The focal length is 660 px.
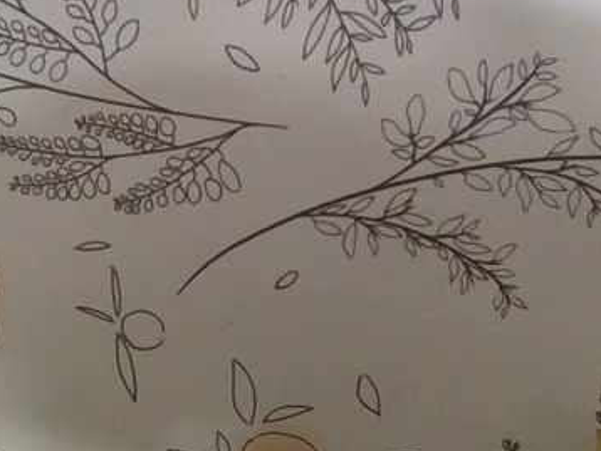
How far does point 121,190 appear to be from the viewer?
0.098 m

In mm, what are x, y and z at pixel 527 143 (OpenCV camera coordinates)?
(34, -12, 98)

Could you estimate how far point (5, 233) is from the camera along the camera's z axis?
0.324 ft

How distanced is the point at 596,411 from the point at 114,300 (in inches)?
3.02

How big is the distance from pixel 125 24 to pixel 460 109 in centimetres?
5.1

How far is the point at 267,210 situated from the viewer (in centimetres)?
9.9

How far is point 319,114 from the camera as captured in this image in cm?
9.7

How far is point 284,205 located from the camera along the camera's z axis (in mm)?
99

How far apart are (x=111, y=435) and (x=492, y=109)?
0.254 ft

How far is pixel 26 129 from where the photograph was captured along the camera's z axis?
0.097m

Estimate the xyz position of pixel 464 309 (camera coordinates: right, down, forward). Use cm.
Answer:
(2.5, 1.3, 10.1)

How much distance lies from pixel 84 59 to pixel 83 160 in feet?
0.049

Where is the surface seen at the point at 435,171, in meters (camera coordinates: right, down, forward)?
(0.020, -0.008, 0.099)

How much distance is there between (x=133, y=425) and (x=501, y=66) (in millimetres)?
79

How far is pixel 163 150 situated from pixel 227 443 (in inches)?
1.86

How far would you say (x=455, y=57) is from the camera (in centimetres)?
9.7

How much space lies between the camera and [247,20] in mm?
96

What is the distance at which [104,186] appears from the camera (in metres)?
0.098
